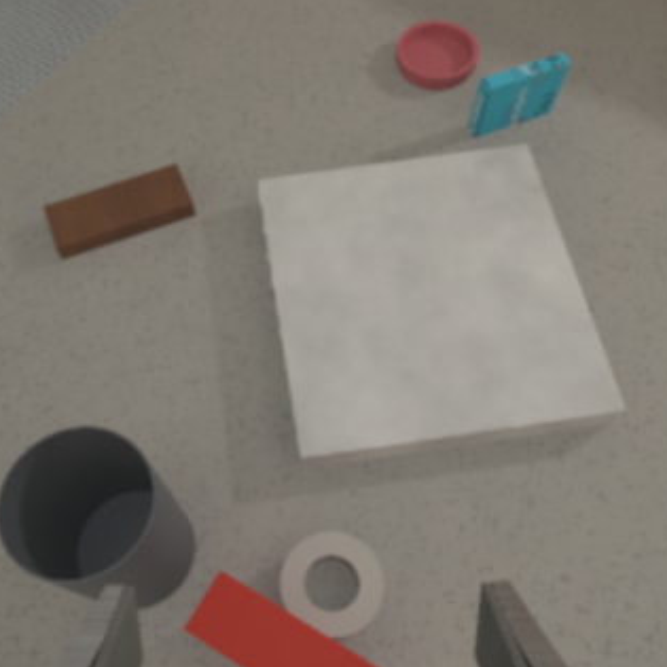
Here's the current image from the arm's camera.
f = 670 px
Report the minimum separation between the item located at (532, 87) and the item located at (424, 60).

around 1.6 inches

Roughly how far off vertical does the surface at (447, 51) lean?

around 89°

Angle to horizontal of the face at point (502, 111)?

around 90°

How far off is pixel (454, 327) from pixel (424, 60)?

around 10.6 inches

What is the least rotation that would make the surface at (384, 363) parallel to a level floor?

around 0°

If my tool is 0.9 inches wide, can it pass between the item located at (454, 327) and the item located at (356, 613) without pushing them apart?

yes

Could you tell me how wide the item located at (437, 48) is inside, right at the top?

around 2.3 inches

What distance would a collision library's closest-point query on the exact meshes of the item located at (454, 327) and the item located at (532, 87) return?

around 1.3 inches

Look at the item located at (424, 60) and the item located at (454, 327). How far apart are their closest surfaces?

around 3.4 inches

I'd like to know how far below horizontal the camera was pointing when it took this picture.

around 61°

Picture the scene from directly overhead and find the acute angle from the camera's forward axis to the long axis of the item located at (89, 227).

around 64°

